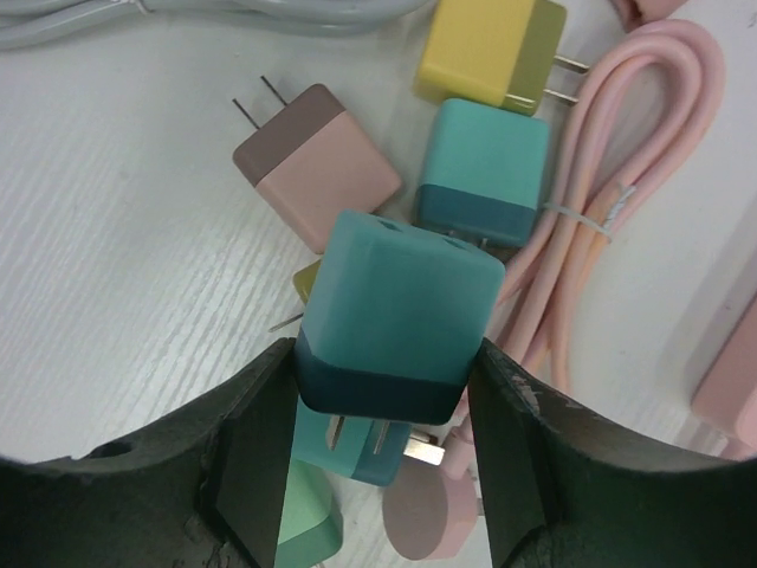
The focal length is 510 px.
right or left: gripper position relative to the teal plug seen at <487, 148> in the photo?
Left.
Moving 10 centimetres along the pointing direction, do the gripper's fingertips overshoot the teal plug seen at <487, 148>?
Yes.
